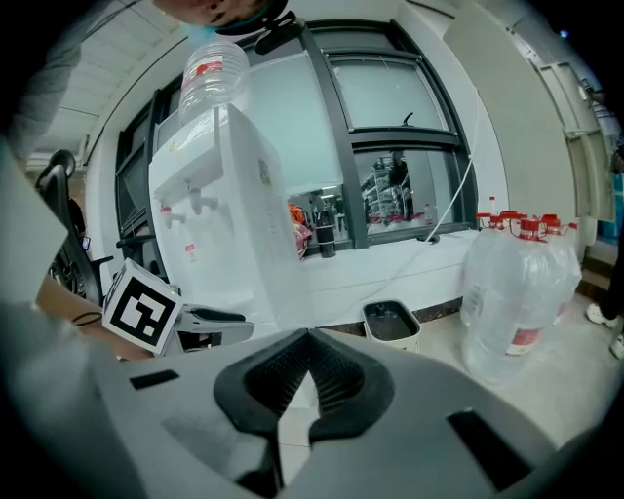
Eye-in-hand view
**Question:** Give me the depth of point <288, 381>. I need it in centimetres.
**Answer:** 7.9

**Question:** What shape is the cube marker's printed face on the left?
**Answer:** It's a square with a black and white pattern on it.

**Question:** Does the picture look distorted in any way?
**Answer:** Yes, it has a strong fisheye curve, with dark corners around the edges.

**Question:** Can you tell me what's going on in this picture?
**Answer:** A gripper is held out in a room with a white water dispenser standing in front of dark-framed windows. A large clear bottle sits on top of the dispenser, and more big bottles with red caps are grouped on the right. A small bin stands on the floor between them.

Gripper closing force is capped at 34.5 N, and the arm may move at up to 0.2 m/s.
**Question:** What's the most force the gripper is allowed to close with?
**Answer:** The gripper's closing force is capped at 34.5 N.

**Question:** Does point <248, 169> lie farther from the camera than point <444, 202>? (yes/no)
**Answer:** no

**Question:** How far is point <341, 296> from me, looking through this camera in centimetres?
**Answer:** 60.2

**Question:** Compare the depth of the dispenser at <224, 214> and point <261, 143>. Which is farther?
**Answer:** point <261, 143>

